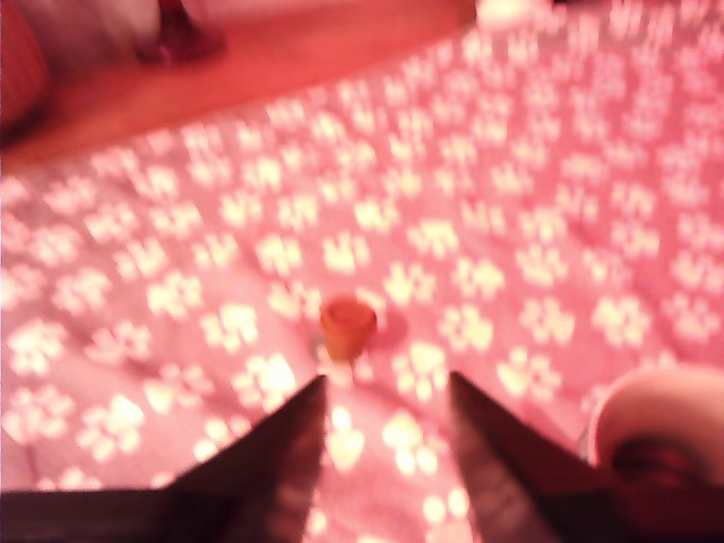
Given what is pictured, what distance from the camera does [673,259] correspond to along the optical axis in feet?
1.10

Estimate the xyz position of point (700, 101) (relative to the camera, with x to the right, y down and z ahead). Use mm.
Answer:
(305, -159, 466)

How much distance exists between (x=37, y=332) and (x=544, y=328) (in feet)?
0.96

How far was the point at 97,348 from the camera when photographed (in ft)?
0.94

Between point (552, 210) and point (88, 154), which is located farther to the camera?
point (88, 154)

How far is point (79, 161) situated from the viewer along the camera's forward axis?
15.77 inches

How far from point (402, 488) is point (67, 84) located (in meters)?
0.48

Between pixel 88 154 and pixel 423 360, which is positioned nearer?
pixel 423 360

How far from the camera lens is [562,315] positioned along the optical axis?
0.30 metres

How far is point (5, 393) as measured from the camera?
0.880 ft

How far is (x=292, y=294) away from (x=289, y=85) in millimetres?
261

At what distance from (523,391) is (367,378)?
8.3 cm

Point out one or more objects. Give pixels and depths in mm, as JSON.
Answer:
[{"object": "pink paw-print cloth", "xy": [544, 226], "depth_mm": 354}, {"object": "coffee capsule", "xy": [346, 325], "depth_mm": 259}]

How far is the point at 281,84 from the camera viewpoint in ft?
1.60

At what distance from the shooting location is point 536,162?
15.94 inches

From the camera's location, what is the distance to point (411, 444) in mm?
247

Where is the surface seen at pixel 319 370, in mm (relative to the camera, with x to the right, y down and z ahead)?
(-25, 51, 276)
